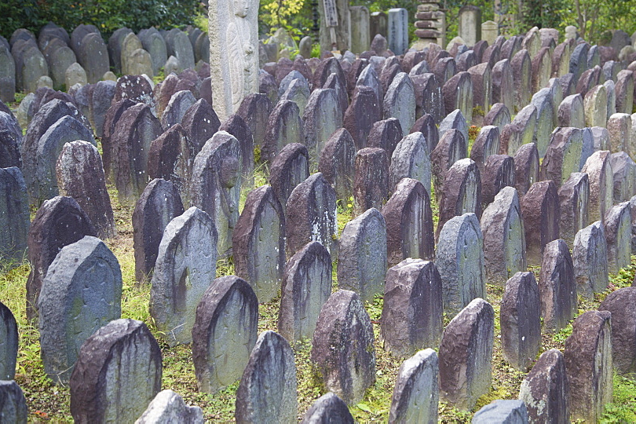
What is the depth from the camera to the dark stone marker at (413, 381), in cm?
329.5
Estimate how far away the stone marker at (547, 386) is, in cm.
339.6
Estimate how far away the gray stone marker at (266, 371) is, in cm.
327.5
